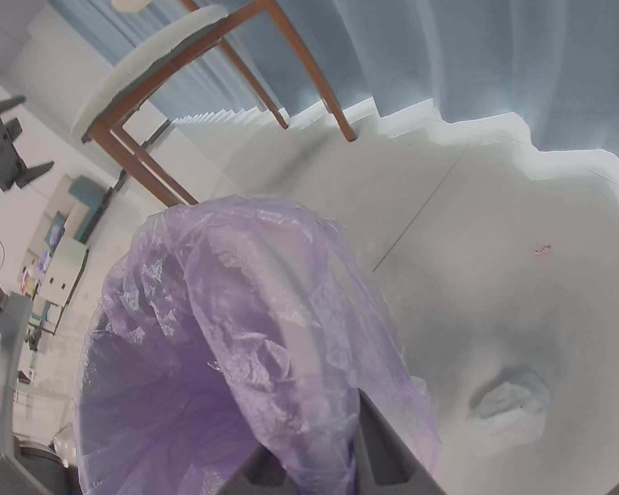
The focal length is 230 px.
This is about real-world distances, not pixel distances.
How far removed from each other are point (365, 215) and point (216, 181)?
0.693m

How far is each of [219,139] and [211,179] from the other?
1.439 ft

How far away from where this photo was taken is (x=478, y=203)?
35.0cm

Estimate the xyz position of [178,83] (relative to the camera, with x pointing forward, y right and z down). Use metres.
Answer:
(1.357, -0.917, -1.147)

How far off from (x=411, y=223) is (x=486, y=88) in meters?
0.319

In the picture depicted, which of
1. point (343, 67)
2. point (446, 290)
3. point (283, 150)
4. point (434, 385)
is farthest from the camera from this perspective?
point (283, 150)

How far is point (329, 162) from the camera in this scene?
61.1 centimetres

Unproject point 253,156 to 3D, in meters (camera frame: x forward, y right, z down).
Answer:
(0.857, -0.211, -0.342)

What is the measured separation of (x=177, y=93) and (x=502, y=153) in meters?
2.148

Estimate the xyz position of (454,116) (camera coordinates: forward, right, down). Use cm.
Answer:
(41.1, 29.8, -28.7)

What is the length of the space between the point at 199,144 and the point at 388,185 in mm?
1412

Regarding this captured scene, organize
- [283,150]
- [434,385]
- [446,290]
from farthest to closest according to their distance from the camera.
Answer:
[283,150]
[446,290]
[434,385]

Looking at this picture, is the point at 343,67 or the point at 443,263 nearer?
the point at 443,263

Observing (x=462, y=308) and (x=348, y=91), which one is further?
(x=348, y=91)

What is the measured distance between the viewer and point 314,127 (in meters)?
0.756

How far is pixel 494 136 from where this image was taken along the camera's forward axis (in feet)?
1.324

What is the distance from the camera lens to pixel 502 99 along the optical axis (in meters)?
0.339

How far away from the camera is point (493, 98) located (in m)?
0.346

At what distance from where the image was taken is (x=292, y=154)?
0.729 m

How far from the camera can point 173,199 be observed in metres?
0.452

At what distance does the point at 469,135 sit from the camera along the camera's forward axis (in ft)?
1.433

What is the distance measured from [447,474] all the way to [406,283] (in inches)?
11.09

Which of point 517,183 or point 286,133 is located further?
point 286,133
